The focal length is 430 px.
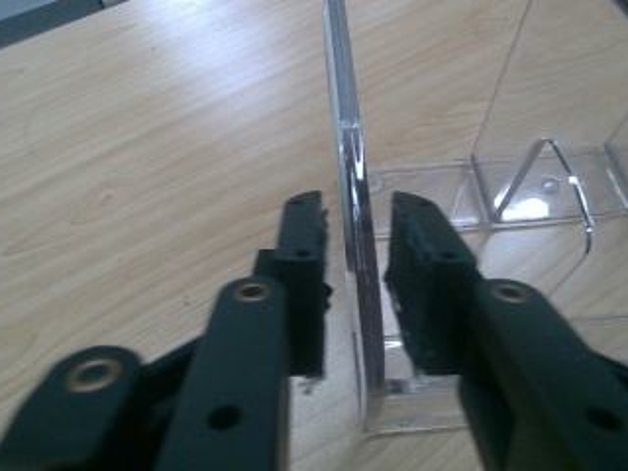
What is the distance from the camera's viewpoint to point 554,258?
213 mm

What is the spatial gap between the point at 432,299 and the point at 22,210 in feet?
0.884

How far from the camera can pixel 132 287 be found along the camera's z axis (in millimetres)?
228

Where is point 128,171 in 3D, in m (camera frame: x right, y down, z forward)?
(-0.116, -0.040, 0.270)

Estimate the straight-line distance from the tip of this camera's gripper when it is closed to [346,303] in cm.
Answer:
11.2

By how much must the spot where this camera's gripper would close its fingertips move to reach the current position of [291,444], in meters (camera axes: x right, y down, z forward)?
(-0.018, 0.093, 0.073)

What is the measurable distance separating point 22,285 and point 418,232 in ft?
0.763

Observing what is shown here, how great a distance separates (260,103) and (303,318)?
0.235m

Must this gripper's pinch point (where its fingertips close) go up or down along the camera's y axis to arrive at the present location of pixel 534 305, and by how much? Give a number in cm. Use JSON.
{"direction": "down", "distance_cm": 1.7}

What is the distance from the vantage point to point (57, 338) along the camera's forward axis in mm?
217

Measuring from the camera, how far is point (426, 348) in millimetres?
85

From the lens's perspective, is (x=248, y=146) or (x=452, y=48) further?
(x=452, y=48)

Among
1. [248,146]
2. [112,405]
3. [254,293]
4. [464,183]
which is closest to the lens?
[112,405]

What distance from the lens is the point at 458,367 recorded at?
85mm

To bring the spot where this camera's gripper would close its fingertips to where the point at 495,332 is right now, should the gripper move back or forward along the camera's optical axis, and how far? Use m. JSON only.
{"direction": "back", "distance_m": 0.041}

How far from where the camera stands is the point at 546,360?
0.059 metres

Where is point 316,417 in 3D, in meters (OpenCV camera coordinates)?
(0.001, 0.080, 0.187)

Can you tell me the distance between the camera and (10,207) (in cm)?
26.5

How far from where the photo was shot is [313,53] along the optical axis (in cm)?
31.3

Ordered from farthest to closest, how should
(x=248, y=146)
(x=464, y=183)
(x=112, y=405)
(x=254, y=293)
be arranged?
(x=248, y=146), (x=464, y=183), (x=254, y=293), (x=112, y=405)

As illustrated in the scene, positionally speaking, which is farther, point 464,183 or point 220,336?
point 464,183

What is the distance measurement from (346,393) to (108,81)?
0.913 feet

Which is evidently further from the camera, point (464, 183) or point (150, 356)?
point (464, 183)

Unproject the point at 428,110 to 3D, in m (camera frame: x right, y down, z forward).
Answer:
(0.074, -0.081, 0.273)

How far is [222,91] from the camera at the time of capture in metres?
0.301

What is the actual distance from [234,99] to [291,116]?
4.5 centimetres

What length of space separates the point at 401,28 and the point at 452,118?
0.099 meters
